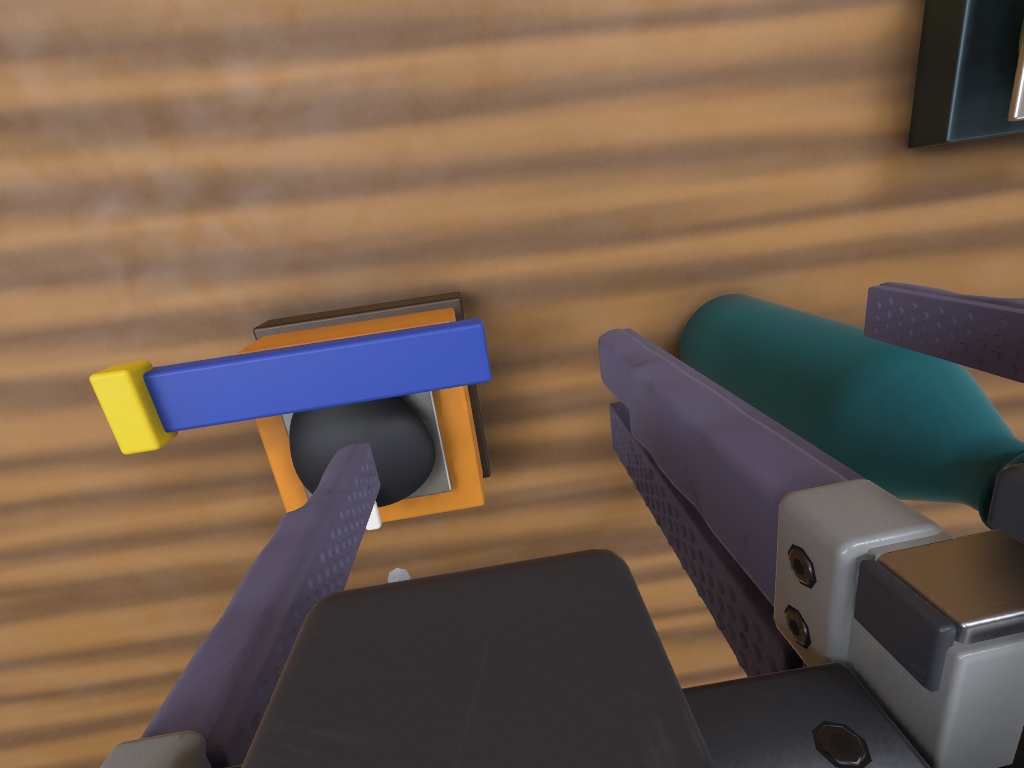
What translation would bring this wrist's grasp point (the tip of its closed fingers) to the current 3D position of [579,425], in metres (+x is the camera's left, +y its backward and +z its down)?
(-0.054, -0.180, 0.009)

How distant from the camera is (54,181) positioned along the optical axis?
27.1 centimetres

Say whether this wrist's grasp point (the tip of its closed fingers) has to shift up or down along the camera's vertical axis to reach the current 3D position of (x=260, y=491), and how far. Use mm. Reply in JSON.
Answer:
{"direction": "down", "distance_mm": 53}

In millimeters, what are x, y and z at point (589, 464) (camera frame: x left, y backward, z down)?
(-56, -358, 58)

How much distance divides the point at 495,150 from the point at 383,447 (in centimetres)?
17.9

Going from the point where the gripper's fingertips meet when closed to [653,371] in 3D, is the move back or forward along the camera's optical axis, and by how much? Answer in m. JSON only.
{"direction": "back", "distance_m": 0.052}

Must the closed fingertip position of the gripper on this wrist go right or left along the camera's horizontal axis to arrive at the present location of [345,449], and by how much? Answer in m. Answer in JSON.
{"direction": "left", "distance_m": 0.047}

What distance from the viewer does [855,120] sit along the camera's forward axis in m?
0.299

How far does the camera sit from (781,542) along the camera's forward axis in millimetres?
63

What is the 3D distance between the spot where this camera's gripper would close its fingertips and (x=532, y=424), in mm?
178

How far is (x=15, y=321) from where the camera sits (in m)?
0.292

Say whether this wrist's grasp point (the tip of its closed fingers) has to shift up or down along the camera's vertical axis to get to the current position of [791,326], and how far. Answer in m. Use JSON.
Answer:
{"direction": "up", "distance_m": 0.049}

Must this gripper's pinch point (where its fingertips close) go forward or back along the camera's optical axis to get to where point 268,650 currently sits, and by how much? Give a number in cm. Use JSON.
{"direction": "back", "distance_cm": 8.2}

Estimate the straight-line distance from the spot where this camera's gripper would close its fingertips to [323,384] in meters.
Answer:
0.081

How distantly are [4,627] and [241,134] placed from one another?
1.279 ft

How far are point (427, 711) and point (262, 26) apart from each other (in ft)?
1.077

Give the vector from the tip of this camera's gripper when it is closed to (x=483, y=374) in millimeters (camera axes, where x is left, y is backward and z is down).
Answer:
(6, -39, -24)

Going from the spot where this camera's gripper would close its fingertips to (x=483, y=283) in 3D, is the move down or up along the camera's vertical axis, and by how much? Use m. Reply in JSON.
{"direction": "up", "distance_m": 0.083}

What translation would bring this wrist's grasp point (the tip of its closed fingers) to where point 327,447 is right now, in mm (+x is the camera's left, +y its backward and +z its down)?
(82, -71, 10)

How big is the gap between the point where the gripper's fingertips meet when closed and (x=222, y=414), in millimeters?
117
